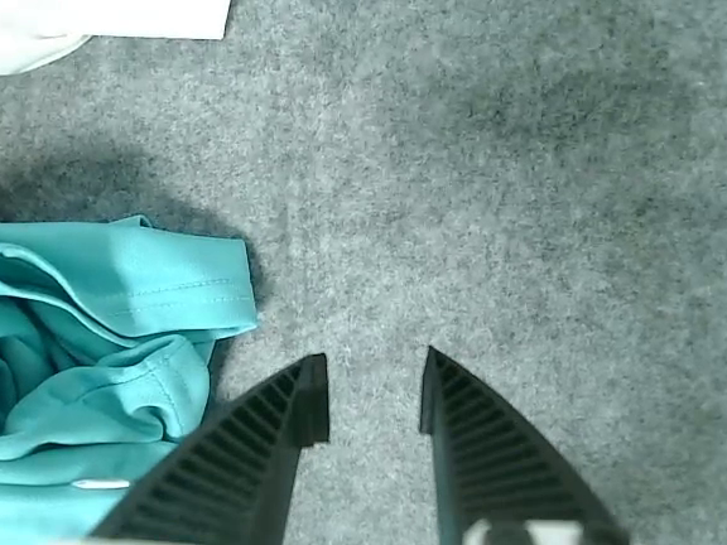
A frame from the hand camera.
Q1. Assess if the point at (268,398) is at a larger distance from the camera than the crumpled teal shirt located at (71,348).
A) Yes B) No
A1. B

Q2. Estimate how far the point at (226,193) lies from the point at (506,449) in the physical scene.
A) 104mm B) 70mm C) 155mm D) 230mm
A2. C

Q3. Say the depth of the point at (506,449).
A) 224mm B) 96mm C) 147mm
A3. B

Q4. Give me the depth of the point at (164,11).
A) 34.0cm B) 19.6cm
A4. B

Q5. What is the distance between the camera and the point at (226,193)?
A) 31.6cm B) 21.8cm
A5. B

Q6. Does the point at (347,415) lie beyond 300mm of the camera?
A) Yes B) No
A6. B

